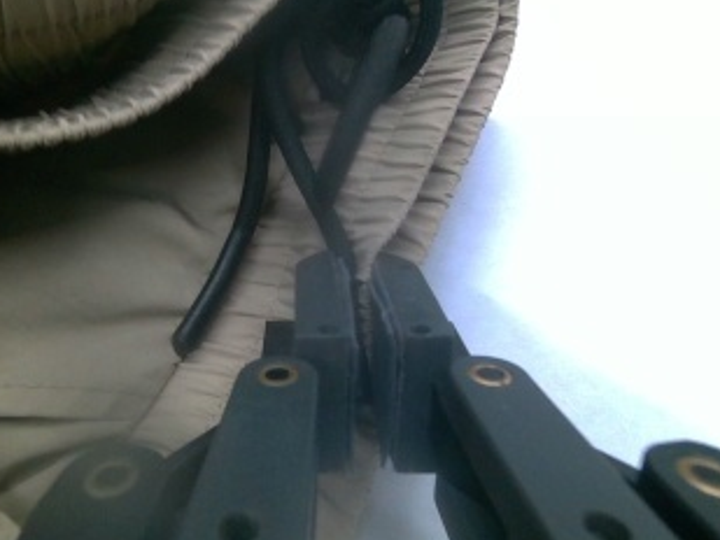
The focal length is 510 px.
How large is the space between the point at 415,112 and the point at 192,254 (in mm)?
77

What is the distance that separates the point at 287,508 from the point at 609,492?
32mm

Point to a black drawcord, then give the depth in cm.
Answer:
[255,199], 14.6 cm

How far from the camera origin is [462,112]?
133mm

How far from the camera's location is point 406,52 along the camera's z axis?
0.136 m

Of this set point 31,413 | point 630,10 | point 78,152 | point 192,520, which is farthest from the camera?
point 630,10

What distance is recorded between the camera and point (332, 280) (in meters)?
0.097

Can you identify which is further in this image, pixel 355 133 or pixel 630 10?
pixel 630 10

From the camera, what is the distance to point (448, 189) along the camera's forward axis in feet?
0.405

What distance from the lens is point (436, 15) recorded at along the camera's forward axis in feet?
0.422

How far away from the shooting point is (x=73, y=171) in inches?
6.42

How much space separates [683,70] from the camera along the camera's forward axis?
18.9cm

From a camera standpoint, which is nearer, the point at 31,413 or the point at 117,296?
the point at 31,413

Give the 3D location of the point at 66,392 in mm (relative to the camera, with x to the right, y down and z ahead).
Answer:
(-71, 30, 116)

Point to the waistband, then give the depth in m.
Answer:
(418, 185), 0.116 m

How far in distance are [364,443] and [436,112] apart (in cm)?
8.0

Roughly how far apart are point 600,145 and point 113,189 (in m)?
0.160

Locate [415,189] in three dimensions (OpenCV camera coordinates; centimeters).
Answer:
(1.2, -1.8, 11.5)

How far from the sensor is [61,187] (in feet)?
0.526
